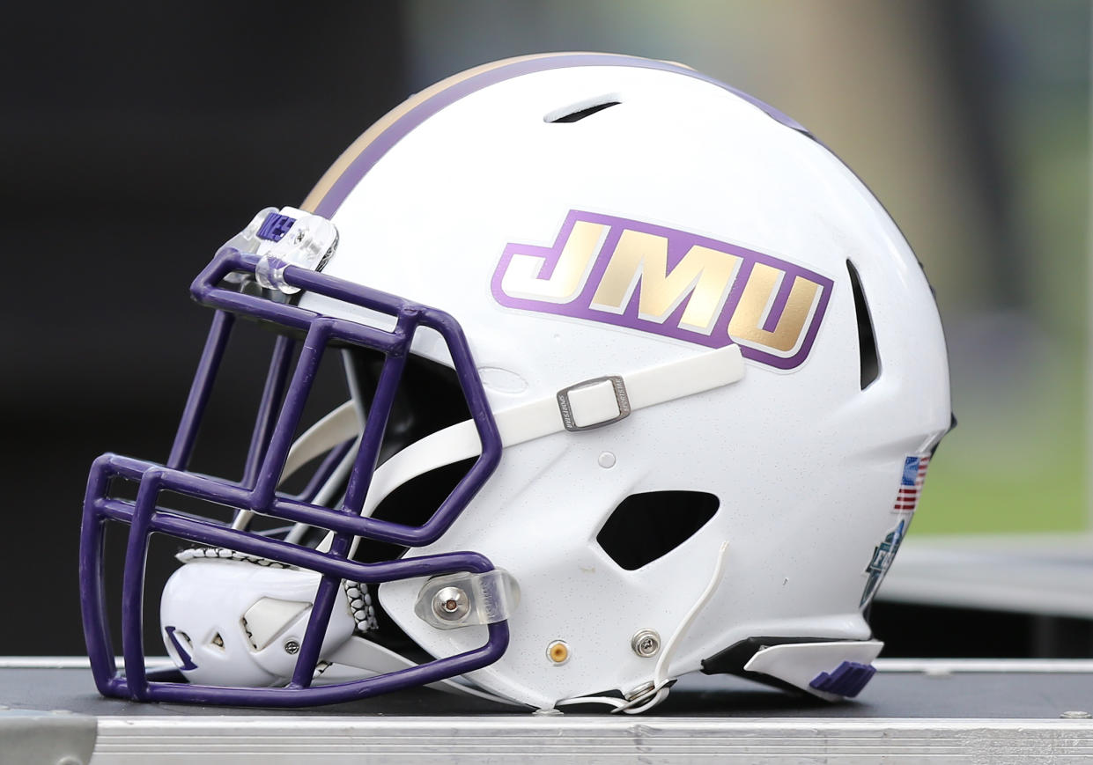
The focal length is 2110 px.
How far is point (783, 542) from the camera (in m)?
0.877
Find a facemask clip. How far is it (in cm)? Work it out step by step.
Position in the image: (468, 599)
Opposite edges: (413, 606), (520, 592)
Span in the image = sqrt((520 - 413)**2 + (606 - 592)**2) = 108 px
True span ~ 4.3 cm
Distance from the camera = focal length * true span / span in the image = 2110 * 4.3 / 108 = 84.0 cm
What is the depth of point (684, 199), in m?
0.876
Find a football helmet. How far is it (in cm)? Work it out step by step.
Position in the image: (547, 415)
Opposite edges: (87, 584), (920, 270)
Span in the image = sqrt((920 - 87)**2 + (584 - 270)**2) = 890 px
True span ~ 36.8 cm
Distance from the camera = focal length * true span / span in the image = 2110 * 36.8 / 890 = 87.2 cm
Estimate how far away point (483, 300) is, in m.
0.858
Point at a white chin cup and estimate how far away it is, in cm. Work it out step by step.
Position in the image: (243, 621)
Opposite edges: (159, 621), (352, 621)
Span in the image = 352 - 159 = 193 px
True span ~ 8.0 cm
Distance from the camera = focal length * true span / span in the image = 2110 * 8.0 / 193 = 87.5 cm
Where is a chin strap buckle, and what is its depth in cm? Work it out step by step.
Position in the image: (594, 403)
Opposite edges: (561, 412), (626, 393)
Span in the image = sqrt((626 - 561)**2 + (412 - 393)**2) = 68 px
True span ~ 2.8 cm
Distance from the camera = focal length * true span / span in the image = 2110 * 2.8 / 68 = 86.9 cm
